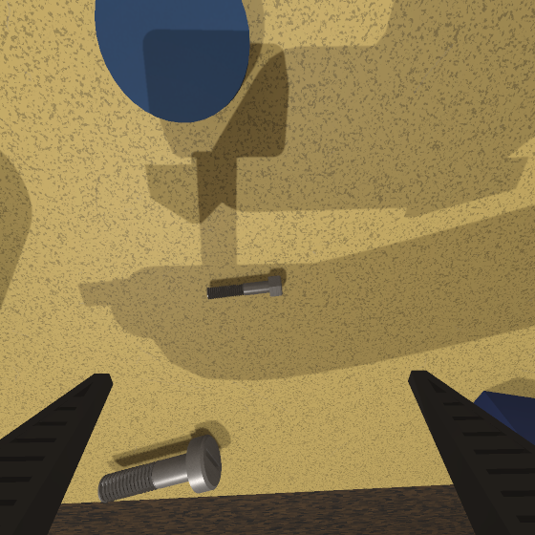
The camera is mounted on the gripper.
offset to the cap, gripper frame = Left: 2.5 cm / up: 8.0 cm / forward: 5.1 cm
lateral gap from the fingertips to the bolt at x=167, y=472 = Left: 5.9 cm
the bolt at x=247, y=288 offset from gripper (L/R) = Left: 0.6 cm
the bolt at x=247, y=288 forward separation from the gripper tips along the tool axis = 6.0 cm
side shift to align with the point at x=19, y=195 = Left: 9.7 cm
